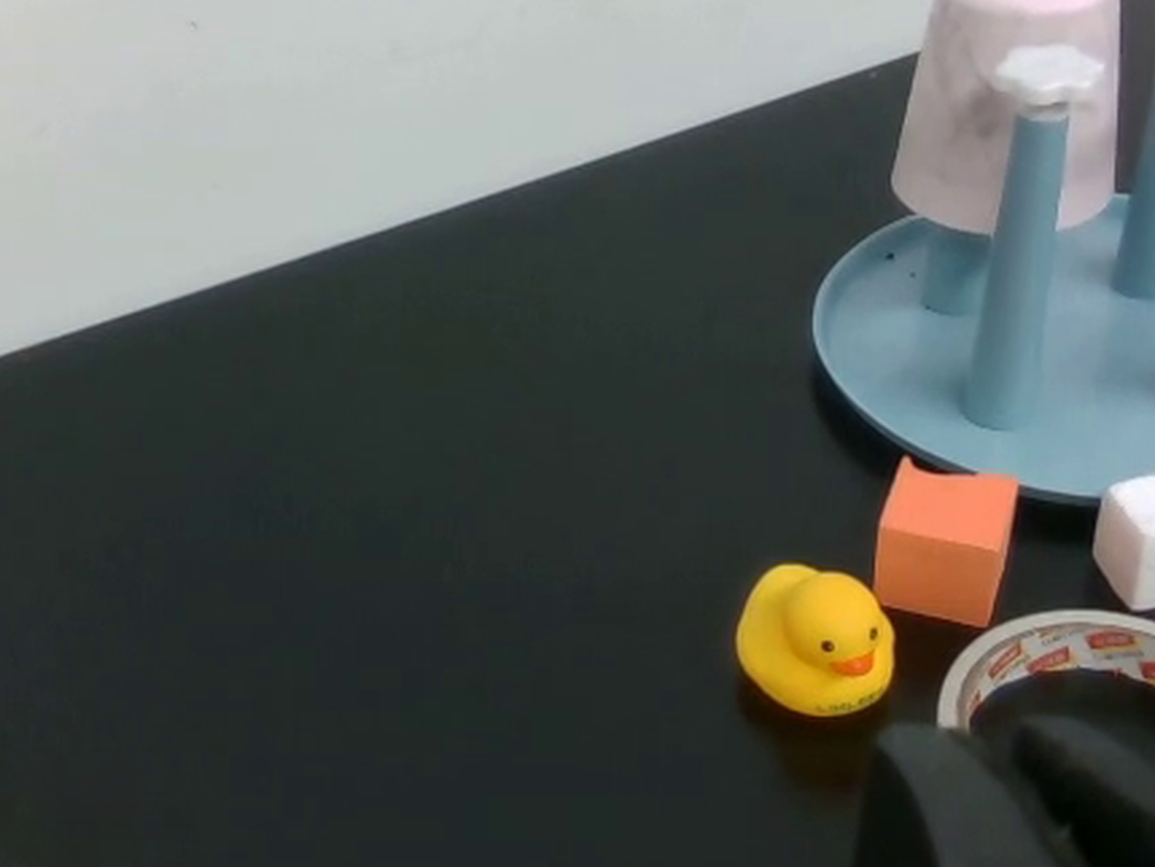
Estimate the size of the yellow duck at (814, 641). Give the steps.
Physical size ≈ 4.7 cm
Edges: (738, 625), (893, 659)
Size in pixels = sqrt((893 - 738)^2 + (659 - 625)^2) = 159 px
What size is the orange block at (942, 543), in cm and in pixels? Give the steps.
Physical size ≈ 4.6 cm
Edges: (929, 615), (955, 477)
Size in pixels = sqrt((955 - 929)^2 + (615 - 477)^2) = 140 px
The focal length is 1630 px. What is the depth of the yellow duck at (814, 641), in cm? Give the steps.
Depth = focal length * physical size / size in pixels = 1630 * 4.7 / 159 = 48.2 cm
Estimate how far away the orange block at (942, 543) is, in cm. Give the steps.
Depth = focal length * physical size / size in pixels = 1630 * 4.6 / 140 = 53.6 cm
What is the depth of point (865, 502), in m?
0.579
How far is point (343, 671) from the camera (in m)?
0.541
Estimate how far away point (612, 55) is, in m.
0.764
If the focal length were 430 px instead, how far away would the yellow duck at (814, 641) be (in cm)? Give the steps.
Depth = focal length * physical size / size in pixels = 430 * 4.7 / 159 = 12.7 cm
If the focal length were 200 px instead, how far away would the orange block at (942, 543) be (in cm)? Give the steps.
Depth = focal length * physical size / size in pixels = 200 * 4.6 / 140 = 6.6 cm
